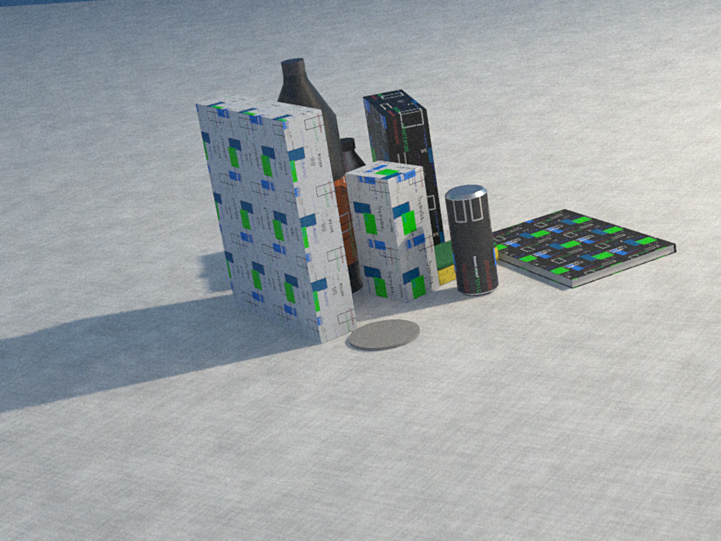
- How far back from the coaster at pixel (384, 335) is the point at (179, 86) along the optical axis? No need to be exact. Spell it out.
- six feet
- Between the point at (635, 74) and the box at pixel (392, 230), which is further from where the shot was taken?
- the point at (635, 74)
- I want to know how far the can at pixel (472, 240) is from the camera. No need to be exact. Spell it out.
- six feet
- how far away is the point at (349, 271) from the camera in this shot
No need to be exact. Spell it out.
- six feet
- Is the point at (694, 300) further away from the camera than the point at (443, 219)?
- no
- What distance is the book at pixel (576, 247) from the camera at? No need to be exact. Spell it out.
- six feet
- Which is the more faraway one, the point at (68, 170) or the point at (46, 315)?
- the point at (68, 170)
